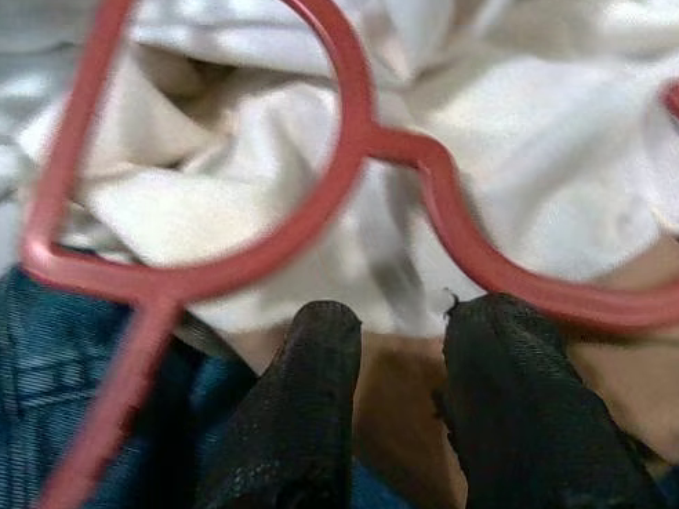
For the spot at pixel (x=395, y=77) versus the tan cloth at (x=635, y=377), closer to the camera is the tan cloth at (x=635, y=377).
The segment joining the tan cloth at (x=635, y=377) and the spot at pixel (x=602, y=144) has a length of 5.7 centimetres.
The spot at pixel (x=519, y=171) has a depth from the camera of 13.6 centimetres.
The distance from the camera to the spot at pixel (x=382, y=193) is 13.4 centimetres.
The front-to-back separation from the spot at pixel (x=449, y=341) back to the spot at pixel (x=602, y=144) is 3.2 centimetres.
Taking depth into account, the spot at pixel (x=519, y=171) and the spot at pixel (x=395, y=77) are 4.3 centimetres apart.
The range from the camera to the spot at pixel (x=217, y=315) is 11.6 centimetres.
